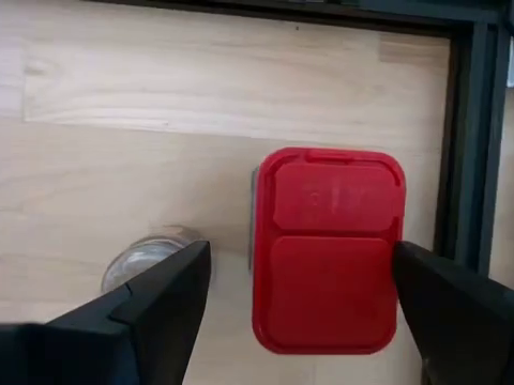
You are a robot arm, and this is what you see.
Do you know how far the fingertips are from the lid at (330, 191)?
Distance from the claw tips to the lid is estimated at 21 mm.
